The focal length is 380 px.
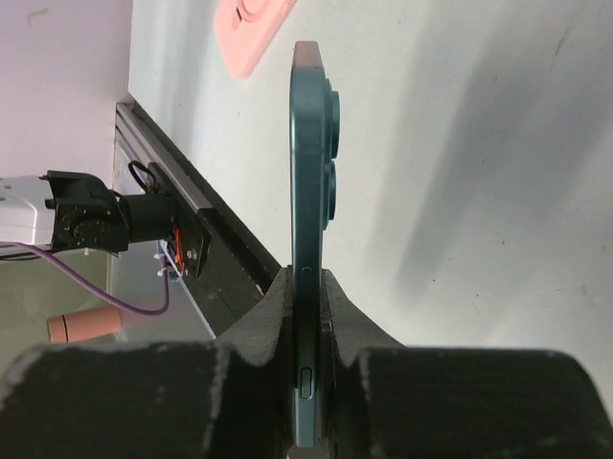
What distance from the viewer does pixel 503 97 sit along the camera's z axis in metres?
0.181

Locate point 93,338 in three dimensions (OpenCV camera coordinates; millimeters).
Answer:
(-485, 237, 827)

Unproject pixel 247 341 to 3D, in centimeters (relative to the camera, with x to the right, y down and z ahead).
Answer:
(-1.3, 2.3, 7.7)

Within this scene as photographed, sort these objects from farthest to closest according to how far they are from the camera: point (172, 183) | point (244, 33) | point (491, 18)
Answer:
point (172, 183), point (244, 33), point (491, 18)

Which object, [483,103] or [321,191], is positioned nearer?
[321,191]

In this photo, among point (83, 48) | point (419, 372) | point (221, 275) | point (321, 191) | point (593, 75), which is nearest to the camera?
point (419, 372)

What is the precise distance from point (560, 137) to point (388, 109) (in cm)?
9.9

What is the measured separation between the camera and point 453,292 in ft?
0.697

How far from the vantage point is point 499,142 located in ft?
0.605

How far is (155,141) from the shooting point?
565 millimetres

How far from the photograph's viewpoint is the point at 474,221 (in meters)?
0.199

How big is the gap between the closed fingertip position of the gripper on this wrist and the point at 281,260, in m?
0.192

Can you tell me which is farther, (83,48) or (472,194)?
(83,48)

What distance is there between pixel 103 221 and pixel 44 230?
2.21 inches

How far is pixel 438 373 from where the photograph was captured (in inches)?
1.29

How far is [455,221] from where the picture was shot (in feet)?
0.679

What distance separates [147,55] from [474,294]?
554 millimetres

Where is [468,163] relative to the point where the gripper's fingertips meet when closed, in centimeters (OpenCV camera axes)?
(8.5, -5.3, 4.8)

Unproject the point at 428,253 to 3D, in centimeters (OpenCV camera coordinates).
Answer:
(7.0, 1.3, 22.2)

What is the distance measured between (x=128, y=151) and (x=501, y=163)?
635 millimetres

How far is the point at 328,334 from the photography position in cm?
8.4

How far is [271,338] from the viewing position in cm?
8.0

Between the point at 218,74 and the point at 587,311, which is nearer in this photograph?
the point at 587,311

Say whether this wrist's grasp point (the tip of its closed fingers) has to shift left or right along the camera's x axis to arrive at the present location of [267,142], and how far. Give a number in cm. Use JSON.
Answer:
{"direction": "left", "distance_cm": 3.7}

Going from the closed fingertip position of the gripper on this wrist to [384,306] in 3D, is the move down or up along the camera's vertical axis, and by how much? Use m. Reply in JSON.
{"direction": "down", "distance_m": 0.034}

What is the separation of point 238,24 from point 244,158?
0.122m

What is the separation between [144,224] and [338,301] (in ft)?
1.369
